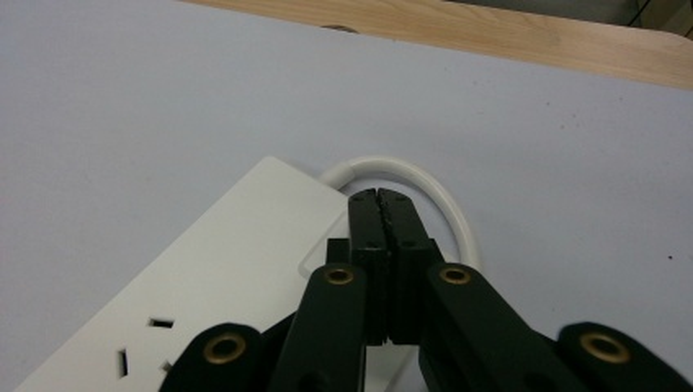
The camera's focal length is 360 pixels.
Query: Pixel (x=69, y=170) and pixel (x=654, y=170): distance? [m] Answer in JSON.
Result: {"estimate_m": 0.280}
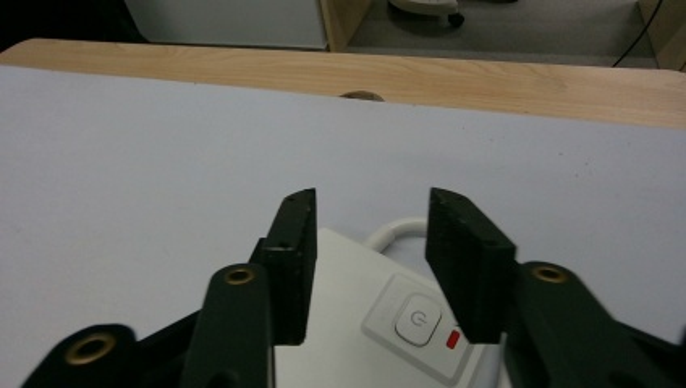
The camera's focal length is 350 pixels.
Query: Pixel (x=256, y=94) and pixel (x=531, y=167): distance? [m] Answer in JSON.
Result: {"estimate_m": 0.216}
